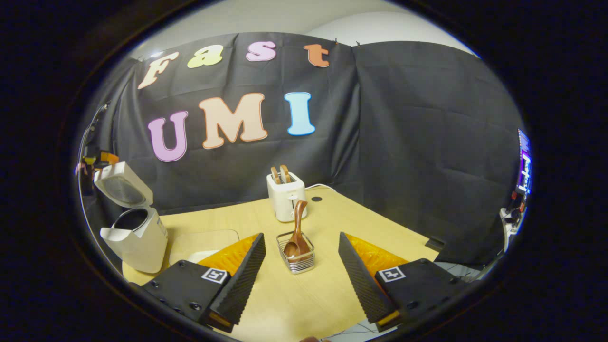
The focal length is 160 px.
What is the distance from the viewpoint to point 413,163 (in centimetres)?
33.2

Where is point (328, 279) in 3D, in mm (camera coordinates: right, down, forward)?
(29, 144, 142)

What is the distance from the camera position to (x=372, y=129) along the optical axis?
0.427 metres

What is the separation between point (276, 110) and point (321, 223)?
0.324 meters

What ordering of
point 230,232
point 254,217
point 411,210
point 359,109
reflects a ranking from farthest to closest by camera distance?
point 359,109
point 411,210
point 254,217
point 230,232

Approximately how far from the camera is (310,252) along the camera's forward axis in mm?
145

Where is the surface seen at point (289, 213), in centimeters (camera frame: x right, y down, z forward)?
(-2.7, 7.7, 25.7)

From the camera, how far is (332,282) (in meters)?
0.136

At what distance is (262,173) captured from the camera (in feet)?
1.274

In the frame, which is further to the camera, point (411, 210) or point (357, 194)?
point (357, 194)

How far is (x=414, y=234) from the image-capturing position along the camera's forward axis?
7.64 inches

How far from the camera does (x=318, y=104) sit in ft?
1.309

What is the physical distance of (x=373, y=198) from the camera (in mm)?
480

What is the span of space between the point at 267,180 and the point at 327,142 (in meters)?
0.234

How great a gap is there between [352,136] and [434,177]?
0.298 metres

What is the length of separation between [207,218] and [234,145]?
0.208 m

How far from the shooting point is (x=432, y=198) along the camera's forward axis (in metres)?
0.290

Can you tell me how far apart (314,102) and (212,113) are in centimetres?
28.2

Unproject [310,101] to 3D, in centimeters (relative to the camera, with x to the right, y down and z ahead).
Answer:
(1.6, -23.7, 38.7)

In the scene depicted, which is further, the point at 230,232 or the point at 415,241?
the point at 230,232

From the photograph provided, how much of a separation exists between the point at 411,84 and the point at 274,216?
20.42 inches

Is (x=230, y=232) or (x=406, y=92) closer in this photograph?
(x=230, y=232)

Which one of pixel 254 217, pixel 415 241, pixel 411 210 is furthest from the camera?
pixel 411 210
